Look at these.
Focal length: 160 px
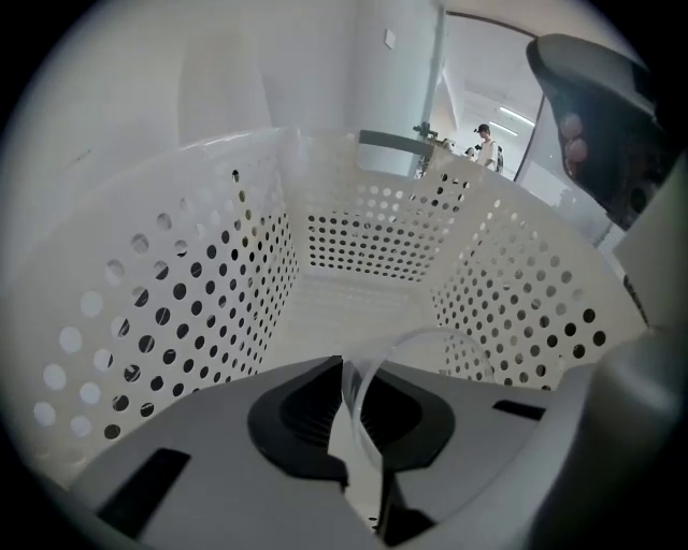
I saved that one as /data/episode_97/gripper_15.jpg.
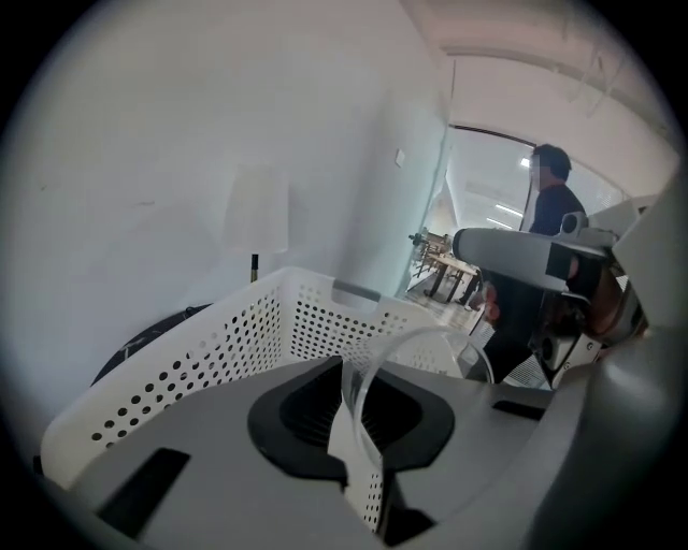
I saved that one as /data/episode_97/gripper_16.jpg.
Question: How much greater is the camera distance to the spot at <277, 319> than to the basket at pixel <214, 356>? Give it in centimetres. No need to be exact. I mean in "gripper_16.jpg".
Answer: 14 cm

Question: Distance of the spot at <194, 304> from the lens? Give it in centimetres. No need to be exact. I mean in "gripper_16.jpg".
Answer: 37 cm

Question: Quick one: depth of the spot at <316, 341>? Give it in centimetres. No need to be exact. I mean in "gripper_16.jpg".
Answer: 32 cm

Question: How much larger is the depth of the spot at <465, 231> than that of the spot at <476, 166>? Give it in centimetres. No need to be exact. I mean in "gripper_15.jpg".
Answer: 5 cm

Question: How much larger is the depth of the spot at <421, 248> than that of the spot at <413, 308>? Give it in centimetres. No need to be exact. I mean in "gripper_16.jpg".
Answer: 72 cm

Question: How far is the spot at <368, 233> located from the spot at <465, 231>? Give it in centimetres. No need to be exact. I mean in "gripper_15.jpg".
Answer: 14 cm

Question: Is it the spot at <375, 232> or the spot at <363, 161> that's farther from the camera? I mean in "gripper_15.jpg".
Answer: the spot at <363, 161>

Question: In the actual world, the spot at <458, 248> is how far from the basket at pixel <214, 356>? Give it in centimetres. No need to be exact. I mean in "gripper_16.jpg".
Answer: 25 cm

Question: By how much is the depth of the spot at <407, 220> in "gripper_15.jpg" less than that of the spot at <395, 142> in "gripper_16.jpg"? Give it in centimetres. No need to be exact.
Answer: 53 cm

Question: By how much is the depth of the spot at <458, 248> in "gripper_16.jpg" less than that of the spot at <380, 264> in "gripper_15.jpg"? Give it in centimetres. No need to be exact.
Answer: 17 cm

